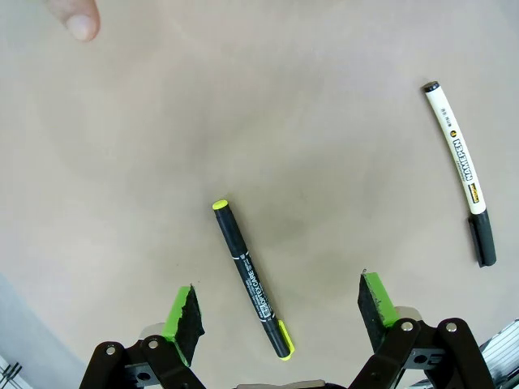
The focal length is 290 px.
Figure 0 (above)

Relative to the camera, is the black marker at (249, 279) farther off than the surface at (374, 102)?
yes
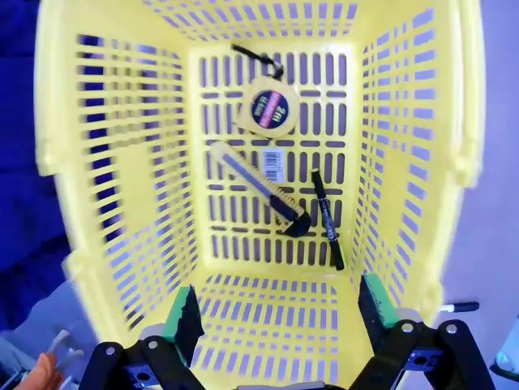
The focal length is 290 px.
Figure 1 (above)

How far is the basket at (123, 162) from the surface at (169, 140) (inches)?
about 2.9 inches
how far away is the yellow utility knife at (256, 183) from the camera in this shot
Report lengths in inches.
about 12.8 inches
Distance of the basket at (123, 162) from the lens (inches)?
about 8.9 inches
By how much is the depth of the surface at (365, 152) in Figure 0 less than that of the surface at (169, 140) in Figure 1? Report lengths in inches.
5.4 inches
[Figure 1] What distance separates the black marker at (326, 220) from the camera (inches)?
about 12.8 inches
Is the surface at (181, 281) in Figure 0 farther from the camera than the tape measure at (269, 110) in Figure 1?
no
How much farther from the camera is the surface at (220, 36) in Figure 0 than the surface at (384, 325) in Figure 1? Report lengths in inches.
1.7 inches
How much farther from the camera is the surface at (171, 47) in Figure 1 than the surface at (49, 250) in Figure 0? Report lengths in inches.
2.7 inches
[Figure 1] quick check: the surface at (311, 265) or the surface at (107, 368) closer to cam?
the surface at (107, 368)
